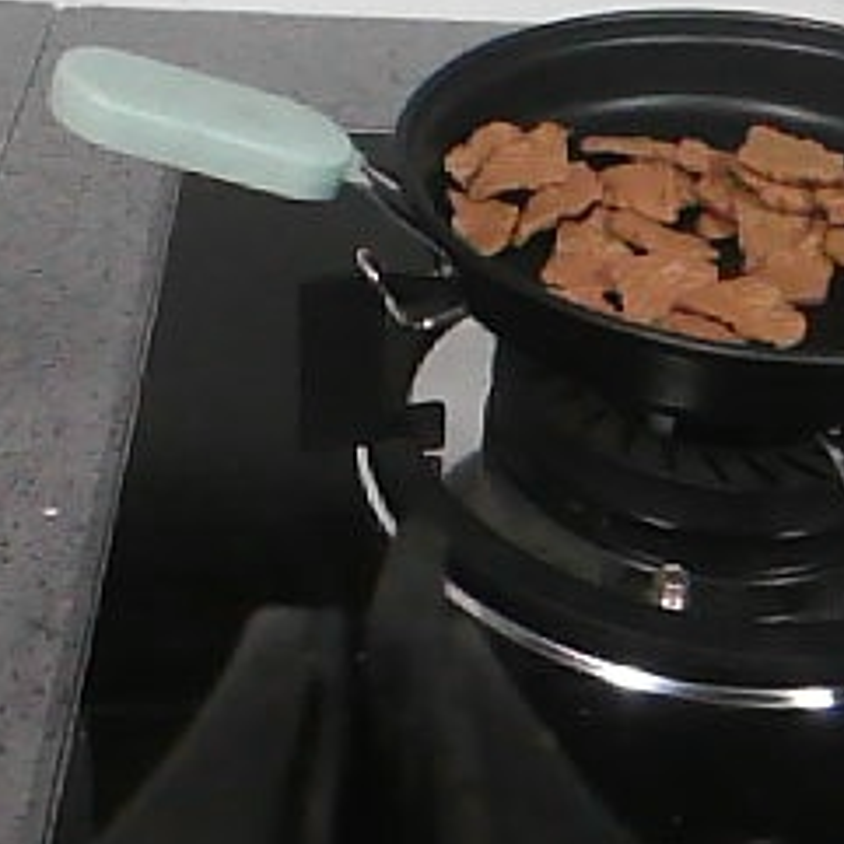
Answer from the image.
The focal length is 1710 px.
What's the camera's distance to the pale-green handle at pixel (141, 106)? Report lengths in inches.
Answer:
Roughly 13.7 in.
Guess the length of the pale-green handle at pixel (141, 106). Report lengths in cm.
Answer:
Roughly 6.4 cm.
